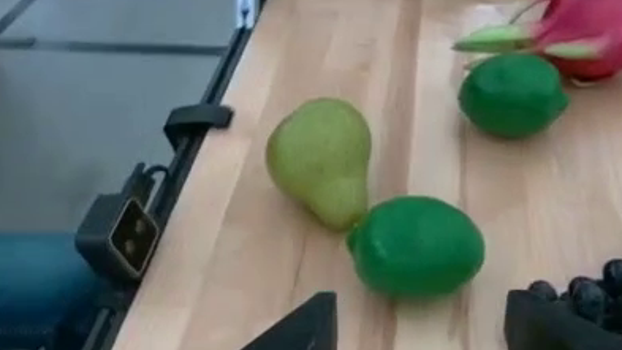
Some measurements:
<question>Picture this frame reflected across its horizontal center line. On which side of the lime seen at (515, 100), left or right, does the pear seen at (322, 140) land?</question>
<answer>left</answer>
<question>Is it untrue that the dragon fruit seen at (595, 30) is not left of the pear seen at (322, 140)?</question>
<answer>no</answer>
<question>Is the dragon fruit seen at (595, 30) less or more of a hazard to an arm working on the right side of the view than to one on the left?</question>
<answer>more</answer>
